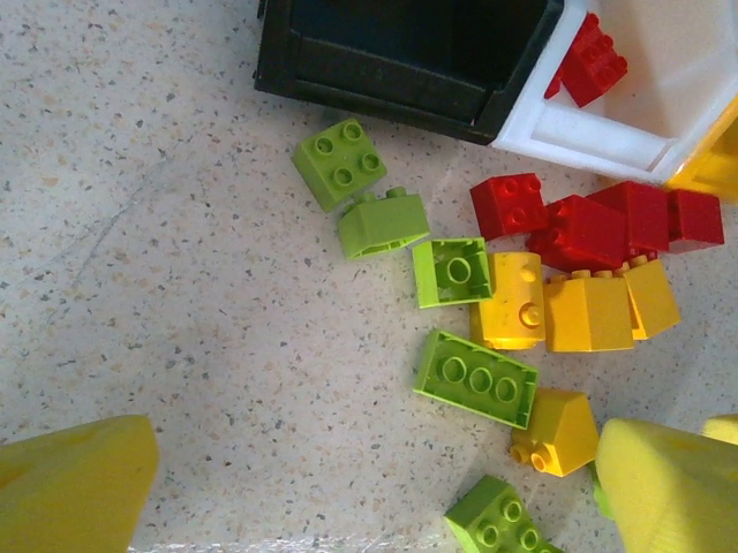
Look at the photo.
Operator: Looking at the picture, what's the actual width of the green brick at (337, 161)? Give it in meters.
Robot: around 0.036 meters
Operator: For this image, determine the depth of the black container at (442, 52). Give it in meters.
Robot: around 0.254 meters
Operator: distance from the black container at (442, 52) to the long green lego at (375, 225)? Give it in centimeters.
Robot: around 12.7 centimeters
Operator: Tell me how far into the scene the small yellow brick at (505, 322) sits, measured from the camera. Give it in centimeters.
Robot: around 21.9 centimeters
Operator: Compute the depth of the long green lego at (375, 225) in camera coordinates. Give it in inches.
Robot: around 7.7 inches
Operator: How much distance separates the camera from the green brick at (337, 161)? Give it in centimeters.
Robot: around 20.6 centimeters
